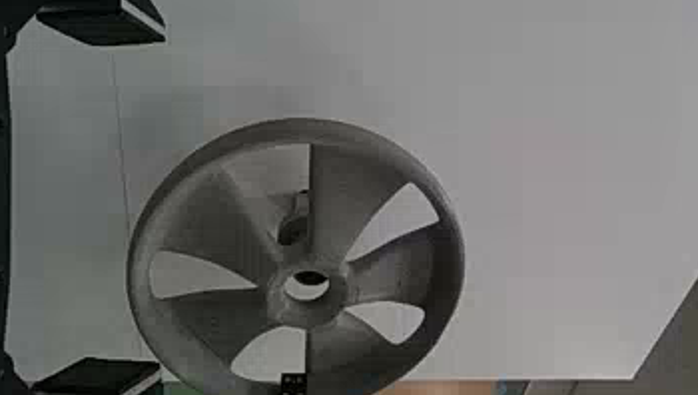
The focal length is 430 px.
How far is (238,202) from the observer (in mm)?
351

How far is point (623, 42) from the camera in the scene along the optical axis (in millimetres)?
430

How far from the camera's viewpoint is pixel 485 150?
1.564 feet

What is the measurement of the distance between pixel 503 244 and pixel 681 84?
26.7 centimetres

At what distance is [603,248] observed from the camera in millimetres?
563

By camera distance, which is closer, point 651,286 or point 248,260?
point 248,260

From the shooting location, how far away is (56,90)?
0.411 metres

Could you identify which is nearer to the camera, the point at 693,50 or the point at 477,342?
the point at 693,50

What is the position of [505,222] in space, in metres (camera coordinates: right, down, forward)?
(0.196, 0.031, 0.527)

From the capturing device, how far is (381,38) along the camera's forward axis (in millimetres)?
409

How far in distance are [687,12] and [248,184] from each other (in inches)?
19.28

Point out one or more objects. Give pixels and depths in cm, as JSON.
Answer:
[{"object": "dark stub", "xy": [294, 228], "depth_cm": 41.8}]

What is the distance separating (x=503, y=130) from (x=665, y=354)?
69.14 inches

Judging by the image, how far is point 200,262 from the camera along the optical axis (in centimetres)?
51.5

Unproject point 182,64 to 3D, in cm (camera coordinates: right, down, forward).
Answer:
(-15.4, -12.3, 40.7)

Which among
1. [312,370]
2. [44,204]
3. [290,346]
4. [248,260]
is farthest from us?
[290,346]

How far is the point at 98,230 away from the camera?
0.483m

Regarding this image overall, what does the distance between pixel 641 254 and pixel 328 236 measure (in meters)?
0.479
